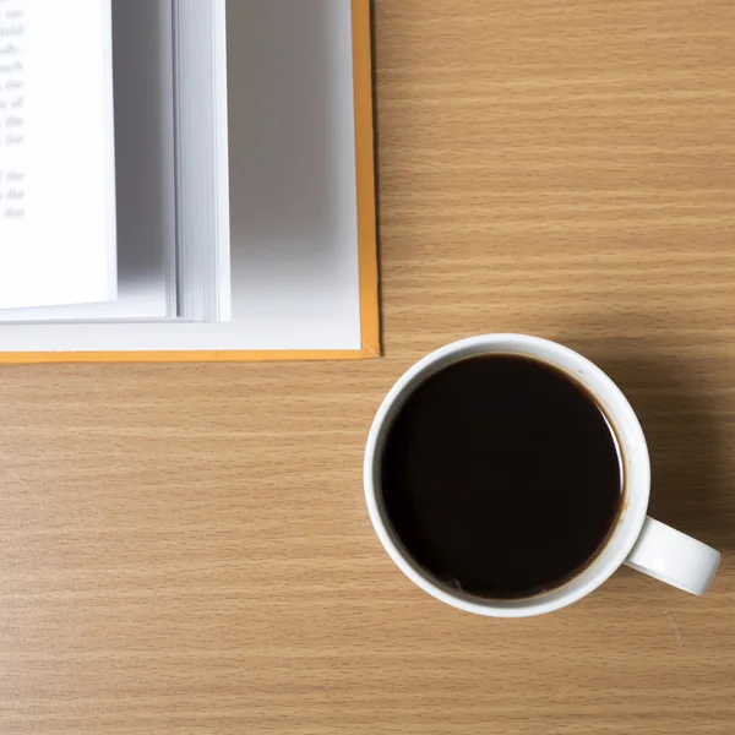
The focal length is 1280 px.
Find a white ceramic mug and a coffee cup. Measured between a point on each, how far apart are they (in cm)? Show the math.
White ceramic mug: pixel (629, 526), depth ≈ 37.8 cm
Coffee cup: pixel (513, 479), depth ≈ 40.7 cm
Gap across the image ≈ 3.2 cm
Depth gap = 40.7 - 37.8 = 2.9 cm
Distance = √(gap across the image² + depth gap²) = √(3.2² + 2.9²) = 4.3 cm
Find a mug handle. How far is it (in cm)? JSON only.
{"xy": [674, 557], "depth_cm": 37.1}
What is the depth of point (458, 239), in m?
0.422
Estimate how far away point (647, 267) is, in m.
0.422
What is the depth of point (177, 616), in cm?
42.0
